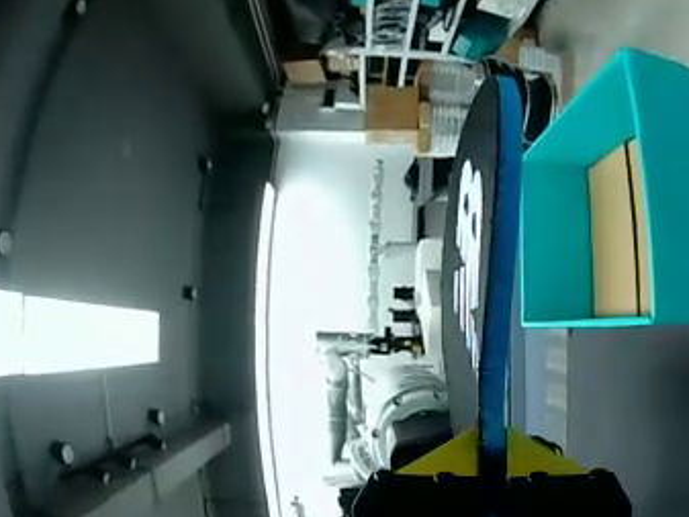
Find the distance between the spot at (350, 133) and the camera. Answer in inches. 197.0
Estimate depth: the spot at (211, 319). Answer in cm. 490.5
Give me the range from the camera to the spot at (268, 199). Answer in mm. 5046
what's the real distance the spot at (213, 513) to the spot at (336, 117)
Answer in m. 5.052
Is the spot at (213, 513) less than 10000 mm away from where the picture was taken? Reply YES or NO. YES
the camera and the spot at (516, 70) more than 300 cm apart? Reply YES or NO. NO
